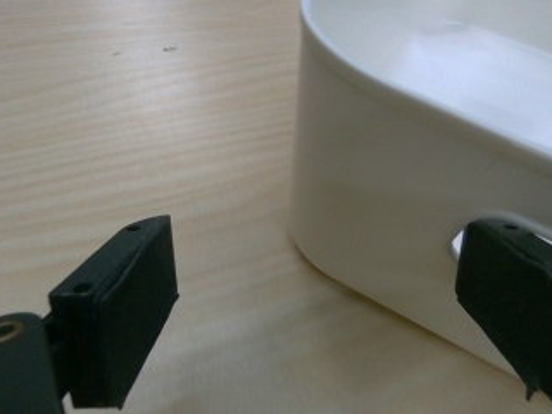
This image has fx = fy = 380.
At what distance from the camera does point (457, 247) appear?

9.6 centimeters.

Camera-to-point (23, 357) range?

5.7 centimeters.

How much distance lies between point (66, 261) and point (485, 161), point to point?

15.0 centimeters.

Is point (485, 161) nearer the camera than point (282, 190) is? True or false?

True.

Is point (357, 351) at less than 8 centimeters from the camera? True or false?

False.

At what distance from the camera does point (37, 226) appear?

15.8 centimeters.

